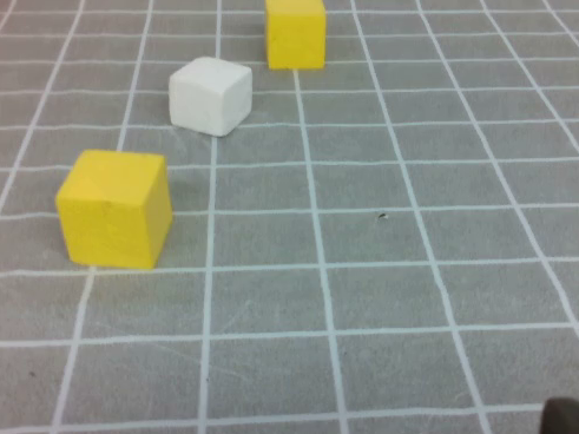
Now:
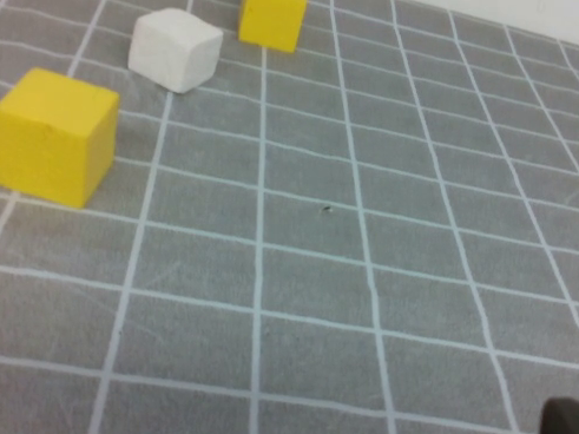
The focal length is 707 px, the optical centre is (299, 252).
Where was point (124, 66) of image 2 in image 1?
[167, 123]
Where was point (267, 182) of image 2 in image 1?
[319, 203]
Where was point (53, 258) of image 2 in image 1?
[135, 322]
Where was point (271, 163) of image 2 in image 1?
[320, 183]
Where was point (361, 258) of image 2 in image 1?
[424, 258]
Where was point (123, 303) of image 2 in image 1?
[205, 351]
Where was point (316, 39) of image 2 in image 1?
[344, 48]
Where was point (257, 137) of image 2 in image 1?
[303, 160]
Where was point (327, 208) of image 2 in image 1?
[382, 215]
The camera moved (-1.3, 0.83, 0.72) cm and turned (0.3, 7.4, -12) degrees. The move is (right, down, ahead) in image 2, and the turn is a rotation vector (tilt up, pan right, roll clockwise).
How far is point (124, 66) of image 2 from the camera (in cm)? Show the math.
Same point in image 1: (167, 123)
Lens distortion: small
With the camera's turn undone = (167, 123) rotated by (-0.3, -7.4, 12) degrees = (101, 88)
Disparity in x = 101 - 124 = -23 px
Pixels from centre = 101 - 299 = -198 px
Depth = (focal length * move right - pixels from centre * move ahead) / disparity = (707 * (-1.3) - (-198) * 0.72) / (-23) = (-919.1 - (-142.56)) / (-23) = -776.54 / (-23) = 33.8 cm
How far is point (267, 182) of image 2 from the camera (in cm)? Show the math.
Same point in image 1: (319, 203)
Lens distortion: small
With the camera's turn undone = (319, 203) rotated by (-0.3, -7.4, 12) degrees = (238, 202)
Disparity in x = 238 - 267 = -29 px
Pixels from centre = 238 - 299 = -61 px
Depth = (focal length * move right - pixels from centre * move ahead) / disparity = (707 * (-1.3) - (-61) * 0.72) / (-29) = (-919.1 - (-43.92)) / (-29) = -875.18 / (-29) = 30.2 cm
